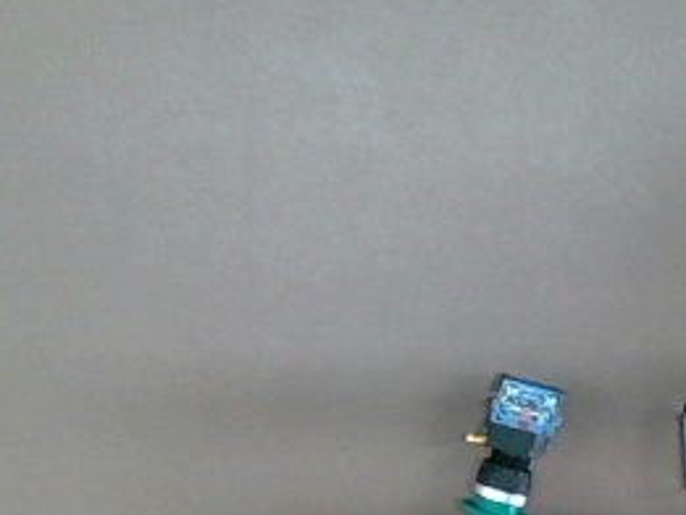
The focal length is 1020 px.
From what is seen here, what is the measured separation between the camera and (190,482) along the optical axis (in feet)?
1.84

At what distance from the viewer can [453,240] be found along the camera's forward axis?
0.55 meters

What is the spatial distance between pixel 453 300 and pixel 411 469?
0.313 ft

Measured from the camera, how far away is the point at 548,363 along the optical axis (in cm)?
54.6

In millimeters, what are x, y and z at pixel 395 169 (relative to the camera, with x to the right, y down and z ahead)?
(28, -45, 549)

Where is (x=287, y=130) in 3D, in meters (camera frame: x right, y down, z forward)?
(-0.028, -0.065, 0.552)

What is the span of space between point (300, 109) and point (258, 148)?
0.03 metres

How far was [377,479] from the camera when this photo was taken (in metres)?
0.55

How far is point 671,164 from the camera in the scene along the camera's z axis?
0.54 m

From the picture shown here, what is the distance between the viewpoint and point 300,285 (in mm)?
553

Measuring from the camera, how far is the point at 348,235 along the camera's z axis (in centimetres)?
55.1

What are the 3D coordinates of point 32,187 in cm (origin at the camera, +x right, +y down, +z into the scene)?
(-16.4, -3.5, 56.1)

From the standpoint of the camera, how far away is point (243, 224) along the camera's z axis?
0.56 meters

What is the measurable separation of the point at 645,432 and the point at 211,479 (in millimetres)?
241

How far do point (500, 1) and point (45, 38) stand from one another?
0.778ft

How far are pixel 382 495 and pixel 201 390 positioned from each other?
0.12 m

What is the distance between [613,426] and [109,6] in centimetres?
34.8

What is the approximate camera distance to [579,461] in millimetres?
546
